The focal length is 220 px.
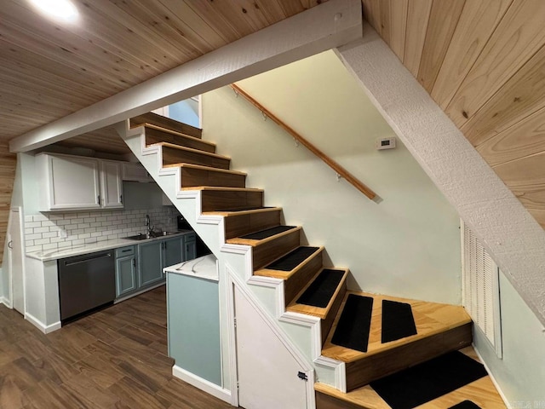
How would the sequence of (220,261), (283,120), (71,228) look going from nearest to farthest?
(220,261) → (283,120) → (71,228)

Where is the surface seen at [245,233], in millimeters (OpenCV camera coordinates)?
(-229, 251, 1865)

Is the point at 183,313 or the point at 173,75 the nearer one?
the point at 173,75

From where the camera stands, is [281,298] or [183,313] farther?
[183,313]

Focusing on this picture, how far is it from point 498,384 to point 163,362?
8.31 ft

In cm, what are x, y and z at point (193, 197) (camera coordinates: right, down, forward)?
(-61, -6, 170)

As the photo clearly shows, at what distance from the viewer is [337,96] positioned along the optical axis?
2.17m

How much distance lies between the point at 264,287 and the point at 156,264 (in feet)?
9.83

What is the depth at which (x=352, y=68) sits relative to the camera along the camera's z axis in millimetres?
917

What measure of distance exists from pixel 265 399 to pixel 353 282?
1.22 meters

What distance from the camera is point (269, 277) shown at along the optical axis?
142 cm

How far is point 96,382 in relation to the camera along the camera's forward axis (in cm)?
185

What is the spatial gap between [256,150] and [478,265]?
2.22 meters

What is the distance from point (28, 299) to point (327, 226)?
384 centimetres

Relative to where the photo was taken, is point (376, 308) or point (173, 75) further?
point (376, 308)

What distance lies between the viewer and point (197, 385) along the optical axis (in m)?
1.80

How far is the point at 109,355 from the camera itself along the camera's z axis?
215cm

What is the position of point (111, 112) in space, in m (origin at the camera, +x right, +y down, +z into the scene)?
(-1.21, -0.69, 1.64)

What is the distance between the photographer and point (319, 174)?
227 centimetres

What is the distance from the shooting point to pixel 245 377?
5.23 ft

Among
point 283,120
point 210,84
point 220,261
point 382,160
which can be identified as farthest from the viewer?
point 283,120

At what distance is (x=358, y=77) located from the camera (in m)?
0.92

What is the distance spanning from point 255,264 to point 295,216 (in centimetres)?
102
